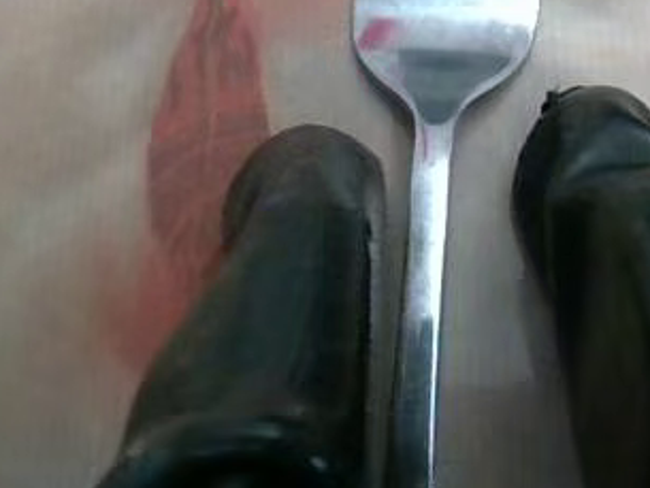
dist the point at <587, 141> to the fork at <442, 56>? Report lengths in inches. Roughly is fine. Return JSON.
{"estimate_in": 1}
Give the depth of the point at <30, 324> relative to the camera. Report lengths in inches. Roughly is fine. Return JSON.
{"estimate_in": 4}
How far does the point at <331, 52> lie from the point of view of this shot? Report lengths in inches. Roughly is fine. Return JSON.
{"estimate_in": 4}
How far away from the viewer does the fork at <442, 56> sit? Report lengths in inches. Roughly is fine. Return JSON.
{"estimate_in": 4}
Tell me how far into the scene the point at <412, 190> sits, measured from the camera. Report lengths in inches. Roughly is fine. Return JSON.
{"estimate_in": 4}
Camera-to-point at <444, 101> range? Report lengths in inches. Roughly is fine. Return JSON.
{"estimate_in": 4}
